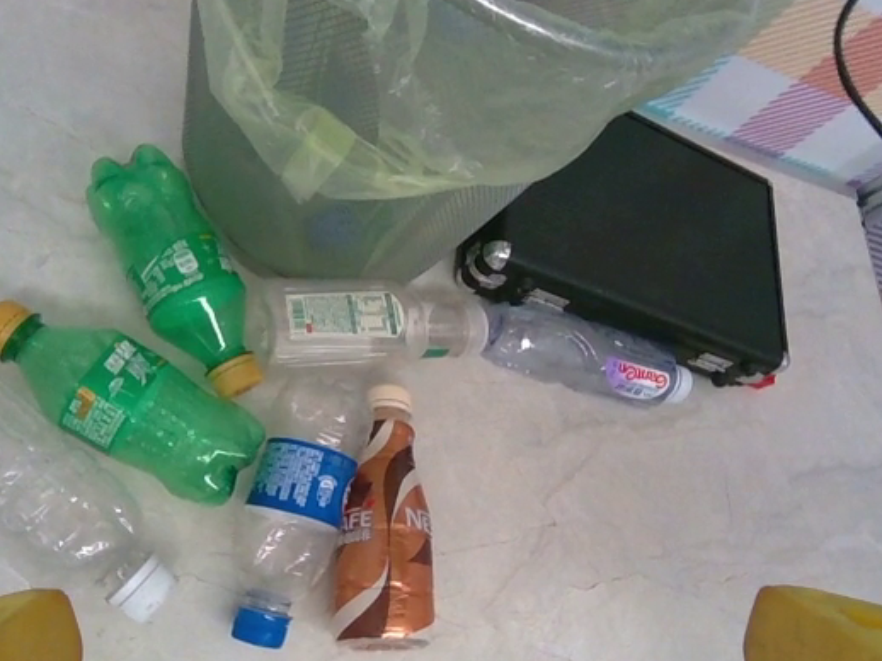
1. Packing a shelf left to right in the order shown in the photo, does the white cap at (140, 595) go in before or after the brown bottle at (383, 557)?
Before
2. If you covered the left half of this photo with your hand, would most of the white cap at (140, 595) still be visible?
No
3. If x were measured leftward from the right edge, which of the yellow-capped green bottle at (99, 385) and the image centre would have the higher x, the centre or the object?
The object
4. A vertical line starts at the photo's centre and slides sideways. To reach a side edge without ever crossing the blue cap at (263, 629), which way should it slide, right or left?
Right
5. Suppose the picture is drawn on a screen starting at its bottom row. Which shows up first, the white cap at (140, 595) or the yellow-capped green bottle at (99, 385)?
The white cap
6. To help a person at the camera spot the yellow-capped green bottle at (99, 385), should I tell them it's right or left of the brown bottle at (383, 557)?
Left
